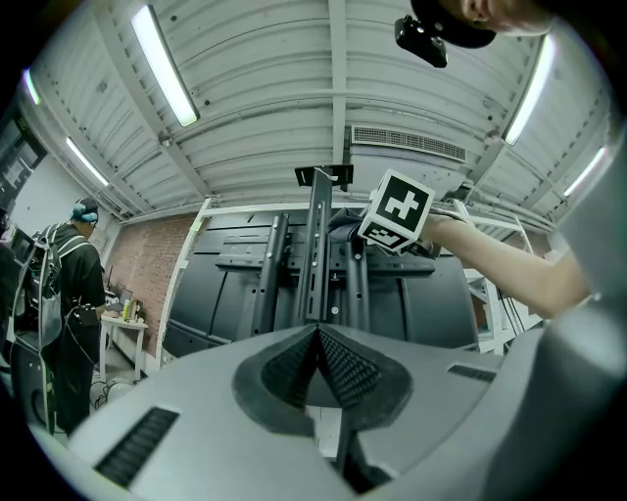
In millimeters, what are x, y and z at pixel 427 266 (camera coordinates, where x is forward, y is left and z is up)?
(336, -302, -39)

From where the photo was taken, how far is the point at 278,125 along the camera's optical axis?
4.037 feet

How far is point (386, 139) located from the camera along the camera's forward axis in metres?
1.047

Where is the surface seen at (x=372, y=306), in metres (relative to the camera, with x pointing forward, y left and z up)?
(0.388, -0.167, -0.156)

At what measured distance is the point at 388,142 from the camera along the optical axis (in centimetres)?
105.7

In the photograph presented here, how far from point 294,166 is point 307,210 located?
139.0 centimetres

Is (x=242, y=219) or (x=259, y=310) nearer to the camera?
(x=259, y=310)

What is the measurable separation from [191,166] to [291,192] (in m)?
1.539

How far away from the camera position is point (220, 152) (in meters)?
1.473

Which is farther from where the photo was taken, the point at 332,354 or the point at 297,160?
the point at 297,160

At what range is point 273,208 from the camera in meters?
0.820

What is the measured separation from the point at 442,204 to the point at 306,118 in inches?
71.62

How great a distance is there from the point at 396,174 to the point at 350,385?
0.198 m

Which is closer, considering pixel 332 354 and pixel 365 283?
pixel 332 354

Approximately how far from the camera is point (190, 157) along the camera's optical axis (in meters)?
1.472

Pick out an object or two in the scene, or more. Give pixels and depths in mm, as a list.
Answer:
- ribbed ceiling (294, 117): 1157 mm

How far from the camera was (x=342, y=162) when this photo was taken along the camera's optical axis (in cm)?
140.7

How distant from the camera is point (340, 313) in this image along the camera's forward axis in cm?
36.0
